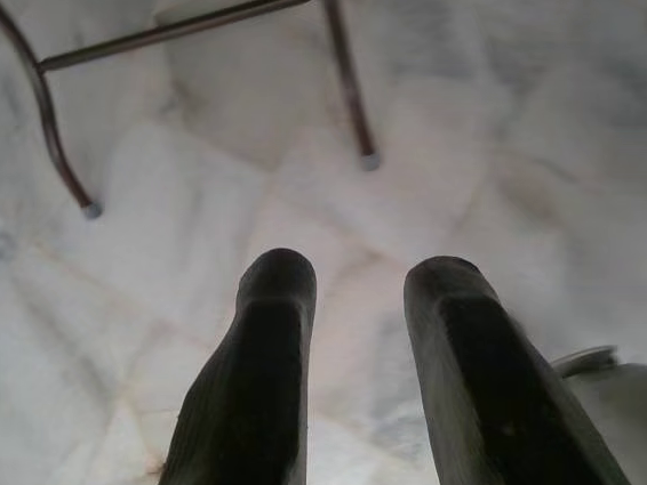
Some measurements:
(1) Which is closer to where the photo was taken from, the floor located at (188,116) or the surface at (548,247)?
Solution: The closer one is the surface at (548,247).
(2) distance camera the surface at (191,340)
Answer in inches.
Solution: Roughly 25.9 inches.
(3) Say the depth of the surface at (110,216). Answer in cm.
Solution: Roughly 70.0 centimeters from the viewpoint.
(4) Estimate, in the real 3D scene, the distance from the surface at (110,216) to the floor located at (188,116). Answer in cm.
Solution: Roughly 18.8 centimeters.
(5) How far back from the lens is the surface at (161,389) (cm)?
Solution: 66.5 centimeters from the camera.
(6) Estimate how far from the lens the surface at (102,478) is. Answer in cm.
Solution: Looks like 68.6 centimeters.
